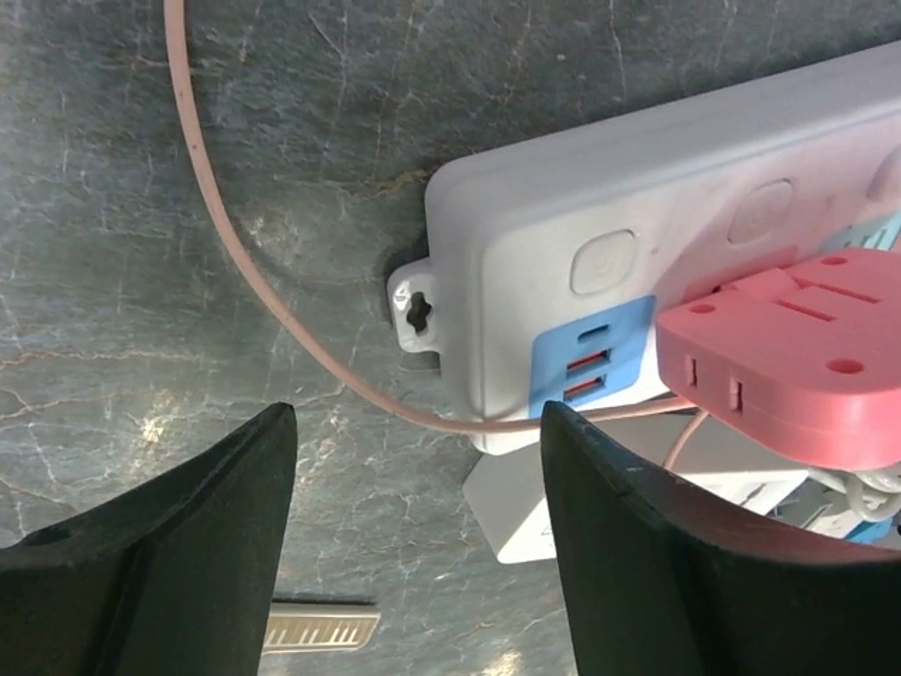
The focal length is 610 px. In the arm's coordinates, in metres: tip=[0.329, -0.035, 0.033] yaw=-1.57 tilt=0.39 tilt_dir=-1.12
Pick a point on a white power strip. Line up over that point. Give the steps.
White power strip: at (594, 221)
Spot straight below the gripper: (382, 349)
Offset right in the image ≈ 0.036 m
Offset up in the image ≈ 0.049 m
Image right, in the arm's axes = (cos(yaw), sin(yaw)) = (cos(-1.57), sin(-1.57)) = (0.001, -1.000)
Image up, in the arm's axes = (-sin(yaw), cos(yaw)) = (1.000, 0.001)
Move = offset right × image right + offset up × image up = 0.036 × (0.001, -1.000) + 0.049 × (1.000, 0.001) = (0.049, -0.036) m
Goal = tip + move = (0.329, -0.035) + (0.049, -0.036) = (0.378, -0.071) m
Distance to move = √(0.049² + (-0.036)²) = 0.061 m
Lined up before moving (within 0.02 m)? 0.061 ≥ 0.02, so no
